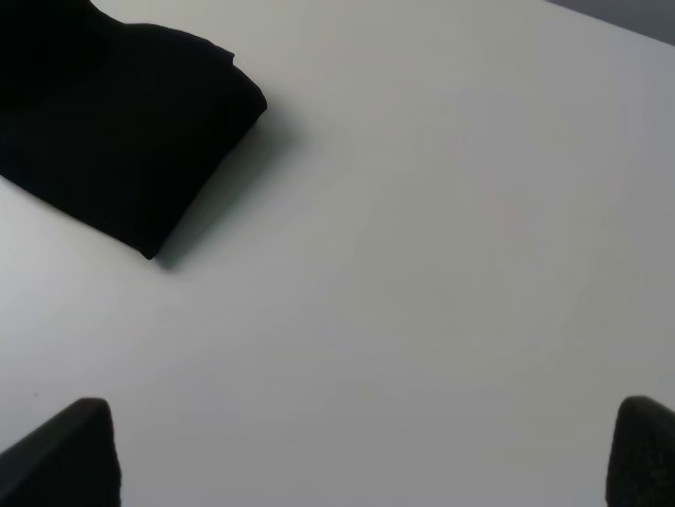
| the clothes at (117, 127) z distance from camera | 453 millimetres |
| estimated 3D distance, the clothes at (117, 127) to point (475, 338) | 285 millimetres |
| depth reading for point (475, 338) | 421 millimetres |
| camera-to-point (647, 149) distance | 490 millimetres |
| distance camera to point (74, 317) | 428 millimetres |
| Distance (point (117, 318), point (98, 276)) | 35 millimetres |
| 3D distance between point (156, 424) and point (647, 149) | 401 millimetres |
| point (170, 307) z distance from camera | 430 millimetres |
